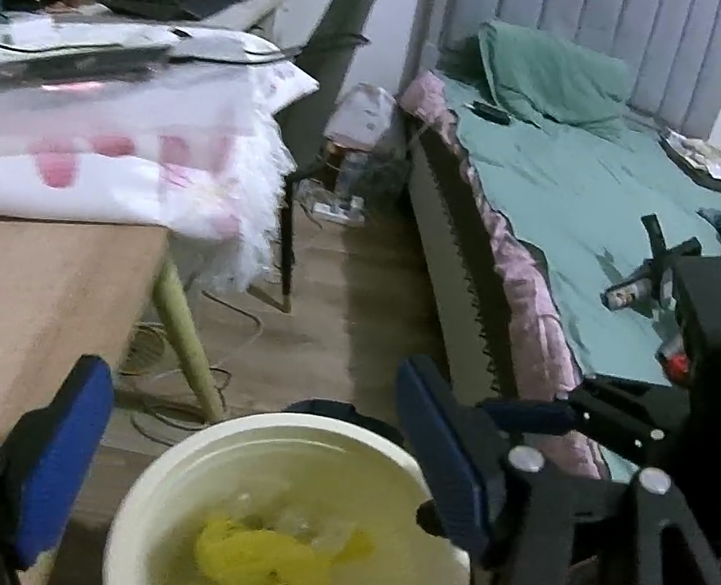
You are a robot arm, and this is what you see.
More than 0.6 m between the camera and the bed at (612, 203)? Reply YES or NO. YES
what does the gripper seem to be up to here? it's held open over a pale bucket, so it's probably dropping something in or picking something out.
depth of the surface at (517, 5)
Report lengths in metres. Approximately 1.429 m.
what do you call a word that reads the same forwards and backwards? it's called a palindrome.
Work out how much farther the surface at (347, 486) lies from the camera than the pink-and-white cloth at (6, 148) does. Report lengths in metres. 0.158 m, approximately.
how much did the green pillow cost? i can't tell its price from a photo.
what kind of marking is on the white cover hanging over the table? it has pinkish-red patches printed on it.
